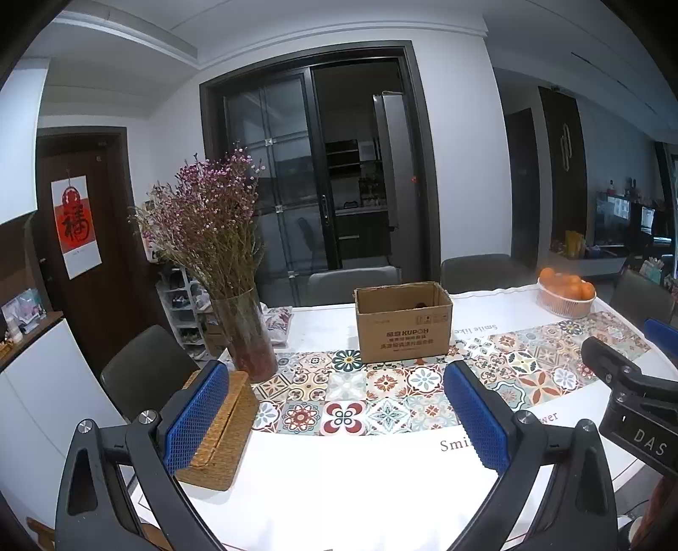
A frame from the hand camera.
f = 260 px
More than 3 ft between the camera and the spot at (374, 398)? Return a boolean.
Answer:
false
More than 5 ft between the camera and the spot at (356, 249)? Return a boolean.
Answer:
true
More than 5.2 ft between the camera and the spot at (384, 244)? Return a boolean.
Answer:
true
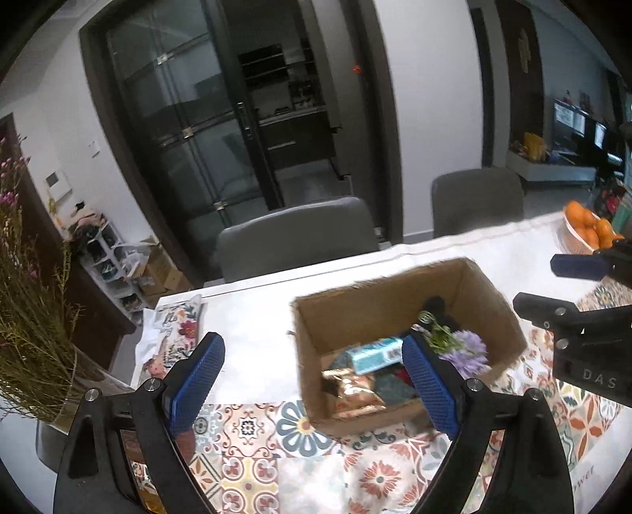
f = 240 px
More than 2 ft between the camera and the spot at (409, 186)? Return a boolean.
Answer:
true
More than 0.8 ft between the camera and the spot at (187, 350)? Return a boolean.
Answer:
true
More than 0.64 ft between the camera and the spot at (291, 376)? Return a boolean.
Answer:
true
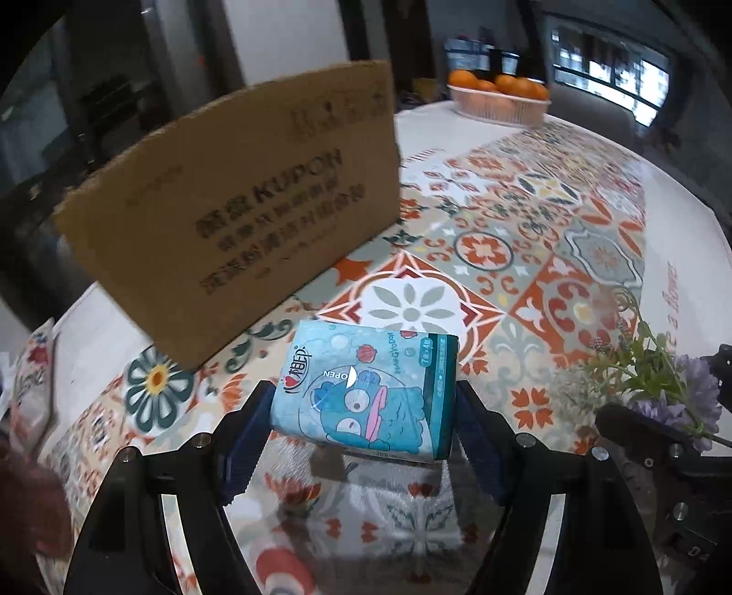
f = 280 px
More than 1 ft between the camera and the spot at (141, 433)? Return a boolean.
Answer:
false
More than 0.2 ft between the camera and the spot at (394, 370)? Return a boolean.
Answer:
true
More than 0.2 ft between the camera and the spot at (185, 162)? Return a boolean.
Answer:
true
